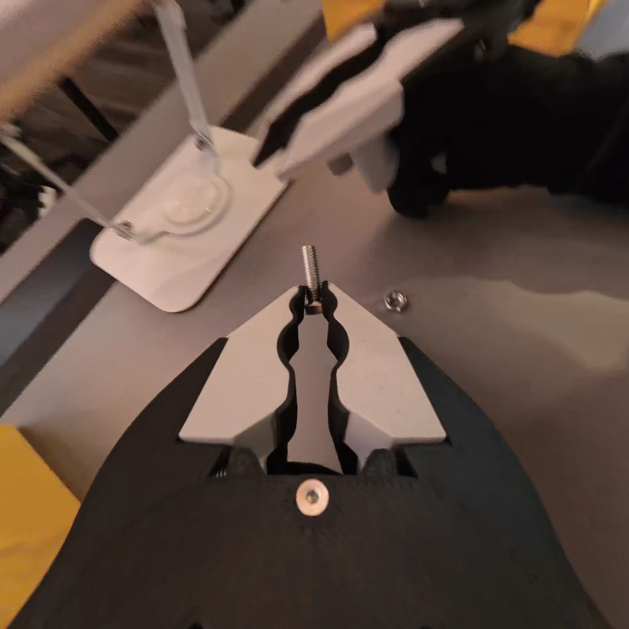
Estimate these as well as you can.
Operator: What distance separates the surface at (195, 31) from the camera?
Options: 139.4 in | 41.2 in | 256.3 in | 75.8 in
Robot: 75.8 in
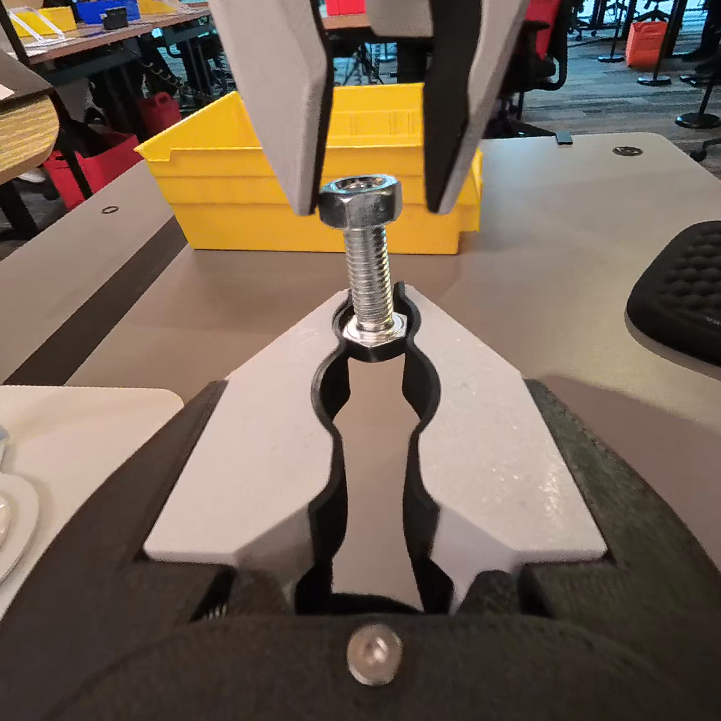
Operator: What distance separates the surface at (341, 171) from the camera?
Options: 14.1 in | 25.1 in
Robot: 14.1 in
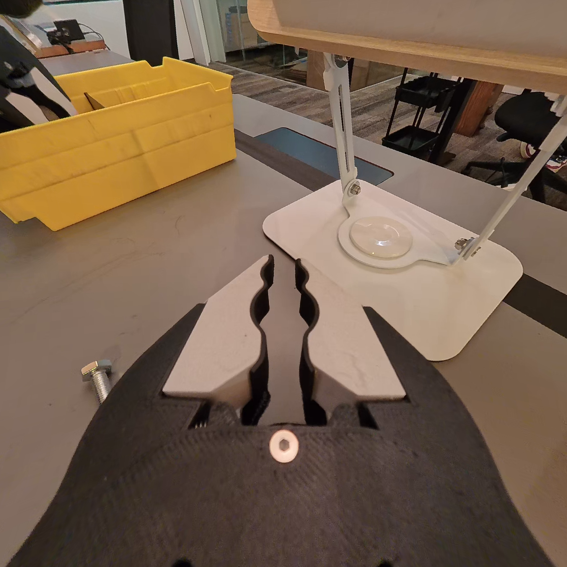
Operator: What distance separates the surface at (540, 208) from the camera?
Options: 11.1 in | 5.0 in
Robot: 11.1 in
